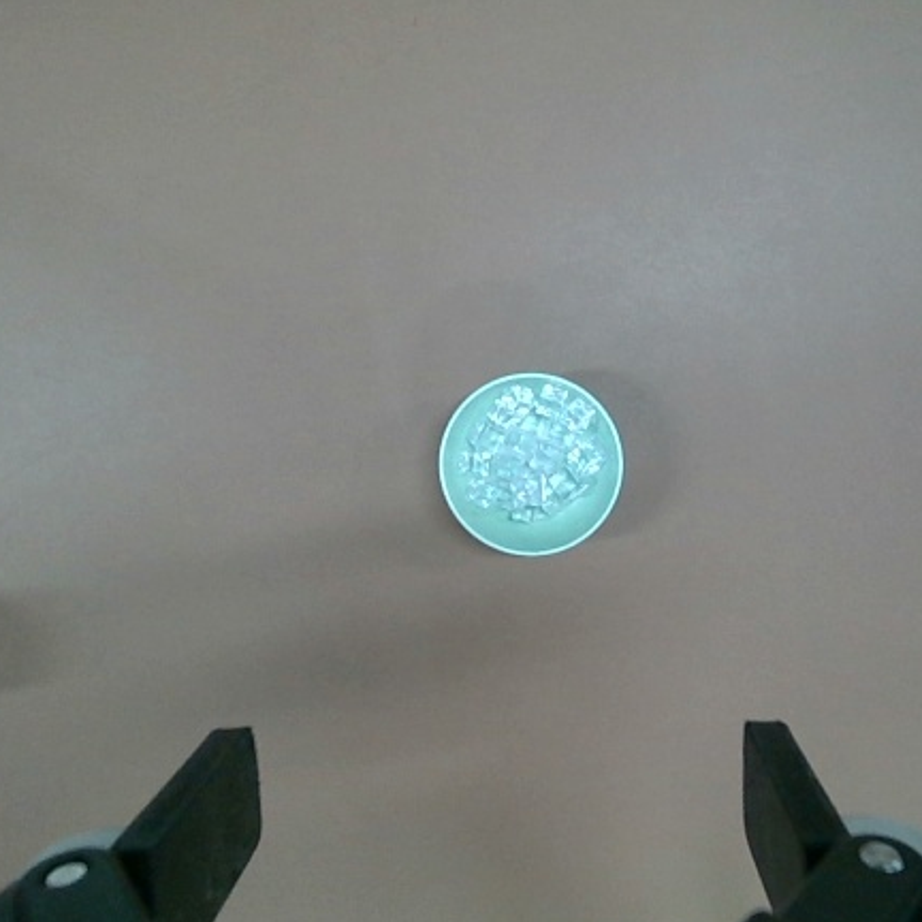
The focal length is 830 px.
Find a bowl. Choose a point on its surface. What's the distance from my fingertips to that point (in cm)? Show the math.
Where the fingertips would meet: at (501, 739), depth ≈ 16.4 cm
Bowl: at (543, 536), depth ≈ 62.3 cm
Ahead = object depth − fingertip depth = 62.3 − 16.4 = 45.9 cm
Right of the fingertips ≈ 0.1 cm
Down from the fingertips ≈ 1.4 cm
Straight-line distance = √(ahead² + right² + down²) = √(45.9² + 0.1² + 1.4²) = 45.9 cm
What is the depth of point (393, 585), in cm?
66.6
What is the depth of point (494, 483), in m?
0.63
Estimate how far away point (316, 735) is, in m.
0.68
